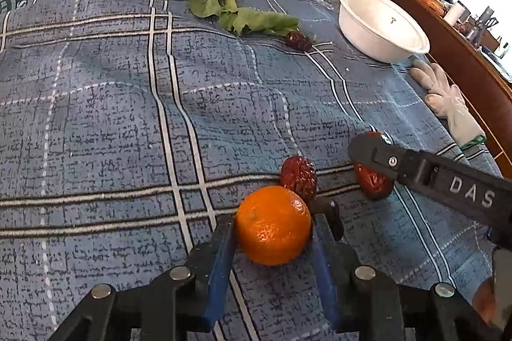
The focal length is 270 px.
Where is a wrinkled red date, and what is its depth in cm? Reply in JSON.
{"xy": [298, 177], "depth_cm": 14.5}
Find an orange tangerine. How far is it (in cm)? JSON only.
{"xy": [273, 225], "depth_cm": 11.0}
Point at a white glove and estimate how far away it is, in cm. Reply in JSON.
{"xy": [451, 106], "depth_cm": 30.2}
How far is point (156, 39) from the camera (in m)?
0.18
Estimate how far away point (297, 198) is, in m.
0.12
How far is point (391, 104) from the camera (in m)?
0.27
